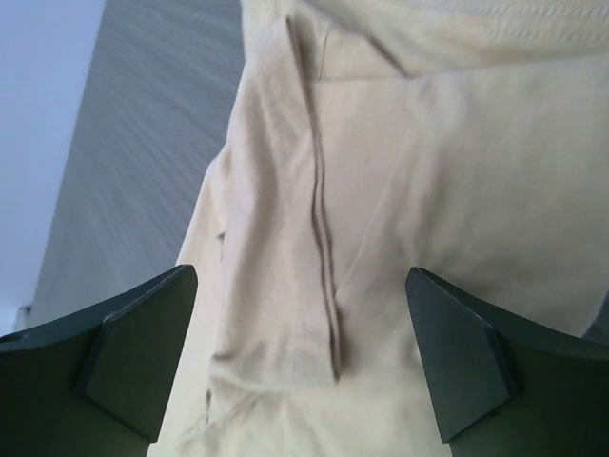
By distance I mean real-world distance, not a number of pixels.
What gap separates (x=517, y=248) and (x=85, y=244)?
48.2cm

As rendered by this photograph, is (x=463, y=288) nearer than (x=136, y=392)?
No

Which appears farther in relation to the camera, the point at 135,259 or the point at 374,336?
the point at 135,259

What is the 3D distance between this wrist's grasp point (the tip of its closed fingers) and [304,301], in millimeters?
50

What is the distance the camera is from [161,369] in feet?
0.374

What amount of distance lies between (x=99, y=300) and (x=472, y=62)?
1.396 ft

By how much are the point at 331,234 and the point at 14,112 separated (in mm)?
578

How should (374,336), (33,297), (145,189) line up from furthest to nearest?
1. (33,297)
2. (145,189)
3. (374,336)

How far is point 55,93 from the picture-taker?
0.545m

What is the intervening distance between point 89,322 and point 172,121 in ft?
0.880

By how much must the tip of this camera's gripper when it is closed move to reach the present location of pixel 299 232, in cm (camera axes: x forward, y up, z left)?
(5.2, 1.5, 0.1)

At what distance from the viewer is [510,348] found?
0.242ft

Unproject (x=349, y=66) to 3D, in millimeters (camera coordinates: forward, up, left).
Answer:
(185, 81, -22)

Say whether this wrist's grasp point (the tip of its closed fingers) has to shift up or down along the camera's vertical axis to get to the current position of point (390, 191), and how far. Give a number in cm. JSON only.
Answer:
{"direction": "up", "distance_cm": 3.4}

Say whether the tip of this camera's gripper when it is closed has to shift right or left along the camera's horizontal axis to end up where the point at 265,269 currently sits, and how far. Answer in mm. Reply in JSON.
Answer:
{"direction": "left", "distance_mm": 20}

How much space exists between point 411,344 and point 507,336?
0.080 metres

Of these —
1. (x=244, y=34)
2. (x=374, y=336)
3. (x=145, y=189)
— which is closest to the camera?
(x=374, y=336)

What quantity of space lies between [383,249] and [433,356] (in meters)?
0.057

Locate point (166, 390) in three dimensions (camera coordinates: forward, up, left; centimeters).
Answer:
(11.9, -5.2, 4.5)

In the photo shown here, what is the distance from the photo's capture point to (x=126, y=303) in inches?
3.88

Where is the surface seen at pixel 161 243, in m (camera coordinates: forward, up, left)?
(0.317, -0.013, 0.123)

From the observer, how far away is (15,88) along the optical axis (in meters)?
0.517

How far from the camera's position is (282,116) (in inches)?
7.83

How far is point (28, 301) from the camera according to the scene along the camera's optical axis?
0.697 metres

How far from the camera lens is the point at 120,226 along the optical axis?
0.385 meters

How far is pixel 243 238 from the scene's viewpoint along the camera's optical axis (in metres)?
0.204
